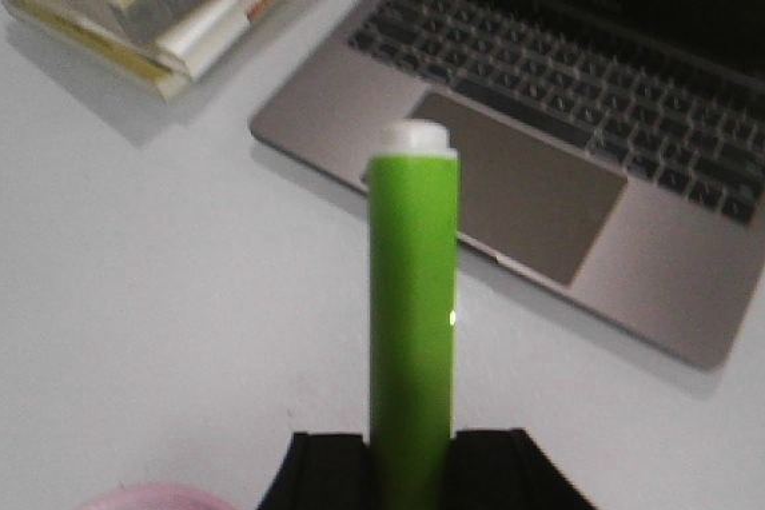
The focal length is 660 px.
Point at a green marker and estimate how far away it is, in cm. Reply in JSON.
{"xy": [413, 174], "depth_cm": 9.6}
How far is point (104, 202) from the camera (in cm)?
40.0
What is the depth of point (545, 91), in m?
0.427
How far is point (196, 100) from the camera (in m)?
0.437
